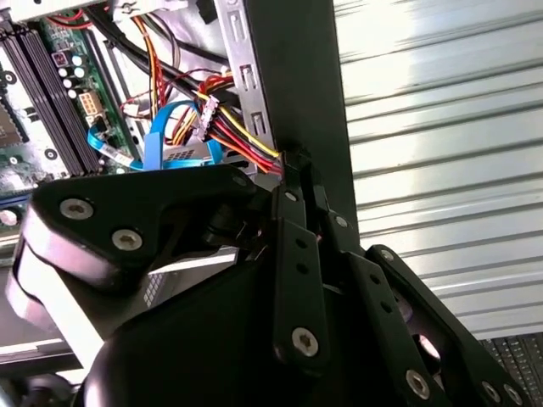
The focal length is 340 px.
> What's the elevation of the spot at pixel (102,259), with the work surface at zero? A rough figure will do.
Its height is 280 mm.
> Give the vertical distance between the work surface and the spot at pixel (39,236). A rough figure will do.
It's 276 mm up.
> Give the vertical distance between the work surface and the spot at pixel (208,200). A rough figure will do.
Its height is 243 mm.
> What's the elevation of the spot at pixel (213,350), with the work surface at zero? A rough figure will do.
It's 292 mm up.
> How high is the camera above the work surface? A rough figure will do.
It's 333 mm up.
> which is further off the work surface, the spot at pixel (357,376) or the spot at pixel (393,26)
The spot at pixel (357,376) is higher.
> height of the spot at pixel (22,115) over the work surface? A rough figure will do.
It's 22 mm up.
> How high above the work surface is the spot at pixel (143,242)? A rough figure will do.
Its height is 272 mm.
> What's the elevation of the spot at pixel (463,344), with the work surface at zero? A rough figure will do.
Its height is 271 mm.
